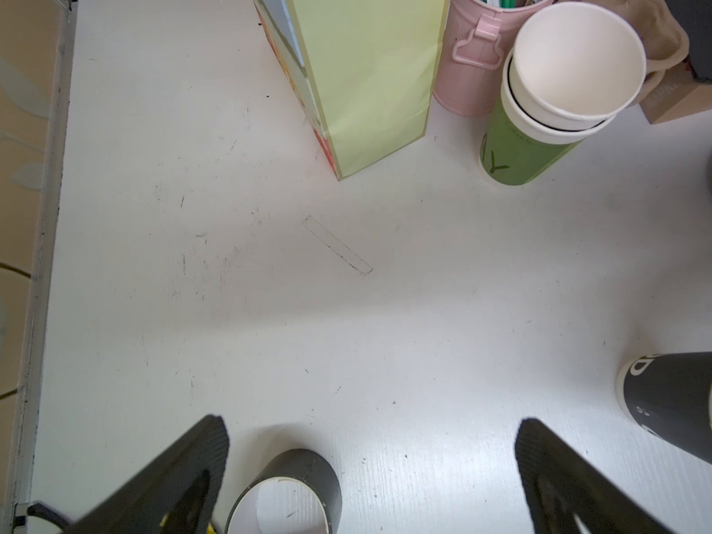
1. Estimate the distance between the camera and the spot at pixel <536, 467>.
(A) 4 cm
(B) 5 cm
(C) 8 cm
(C)
2. Estimate the distance between the camera and the spot at pixel <216, 136>.
(A) 36 cm
(B) 25 cm
(A)
3. Estimate the distance between the camera and the spot at pixel <460, 412>.
(A) 19 cm
(B) 14 cm
(C) 27 cm
(D) 10 cm
(C)
